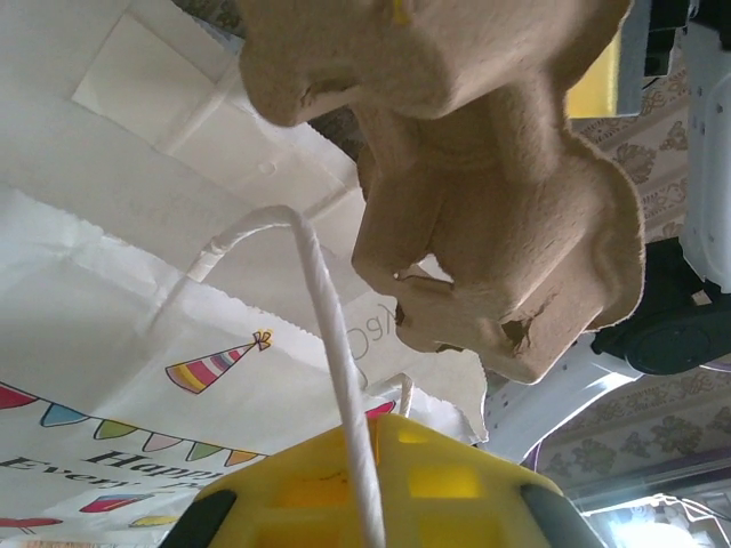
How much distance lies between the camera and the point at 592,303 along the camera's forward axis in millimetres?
153

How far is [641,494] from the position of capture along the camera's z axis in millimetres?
723

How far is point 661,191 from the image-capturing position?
2.228 feet

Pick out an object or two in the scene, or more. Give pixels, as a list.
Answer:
- cord handle (329, 320)

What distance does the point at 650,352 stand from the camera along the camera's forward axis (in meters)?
0.343

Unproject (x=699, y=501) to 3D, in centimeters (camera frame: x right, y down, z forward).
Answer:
(51.6, 35.5, 68.9)

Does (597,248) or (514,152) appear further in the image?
(597,248)

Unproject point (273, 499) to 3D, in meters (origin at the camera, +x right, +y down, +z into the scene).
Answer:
(-0.014, 0.033, 0.064)

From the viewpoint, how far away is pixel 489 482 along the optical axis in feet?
0.213

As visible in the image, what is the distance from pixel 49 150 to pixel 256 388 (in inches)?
5.21

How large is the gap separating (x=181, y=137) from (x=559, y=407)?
15.76 inches

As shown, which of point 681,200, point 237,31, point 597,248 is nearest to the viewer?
point 597,248

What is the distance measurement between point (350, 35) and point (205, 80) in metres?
0.113

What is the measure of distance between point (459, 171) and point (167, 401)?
0.108 meters

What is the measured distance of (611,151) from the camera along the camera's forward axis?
2.289ft

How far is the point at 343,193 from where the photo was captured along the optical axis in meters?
0.223

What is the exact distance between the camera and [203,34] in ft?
0.532

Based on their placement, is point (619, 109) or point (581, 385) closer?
point (619, 109)
